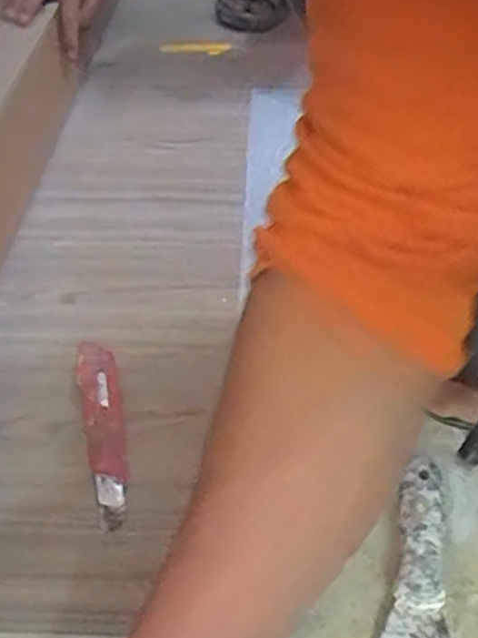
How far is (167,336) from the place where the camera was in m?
0.614

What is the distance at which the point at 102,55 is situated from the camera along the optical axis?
1035mm

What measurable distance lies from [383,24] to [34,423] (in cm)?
43.3

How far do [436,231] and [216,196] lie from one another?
0.544 meters

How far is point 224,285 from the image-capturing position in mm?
669

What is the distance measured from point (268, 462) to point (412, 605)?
230 millimetres

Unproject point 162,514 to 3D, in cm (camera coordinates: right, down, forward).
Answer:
(-5.5, 14.0, 48.6)

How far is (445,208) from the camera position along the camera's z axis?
243 mm

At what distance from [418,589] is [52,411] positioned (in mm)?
313

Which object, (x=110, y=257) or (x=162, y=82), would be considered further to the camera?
(x=162, y=82)

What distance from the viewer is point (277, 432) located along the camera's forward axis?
0.260m

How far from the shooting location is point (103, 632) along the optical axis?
1.391 ft

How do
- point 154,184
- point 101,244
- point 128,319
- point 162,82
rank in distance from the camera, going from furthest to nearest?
point 162,82 > point 154,184 > point 101,244 > point 128,319

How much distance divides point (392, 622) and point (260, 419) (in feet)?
0.772

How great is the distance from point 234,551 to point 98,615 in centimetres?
22.3

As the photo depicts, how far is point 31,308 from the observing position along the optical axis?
645 millimetres

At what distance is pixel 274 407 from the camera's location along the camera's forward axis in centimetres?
26.2

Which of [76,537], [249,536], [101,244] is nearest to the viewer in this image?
[249,536]

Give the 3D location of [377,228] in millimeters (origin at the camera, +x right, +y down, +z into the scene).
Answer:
(51, -33, 253)

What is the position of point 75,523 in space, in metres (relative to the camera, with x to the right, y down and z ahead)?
(-0.116, 0.146, 0.482)

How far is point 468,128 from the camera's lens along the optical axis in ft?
0.741

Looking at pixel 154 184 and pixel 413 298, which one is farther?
pixel 154 184
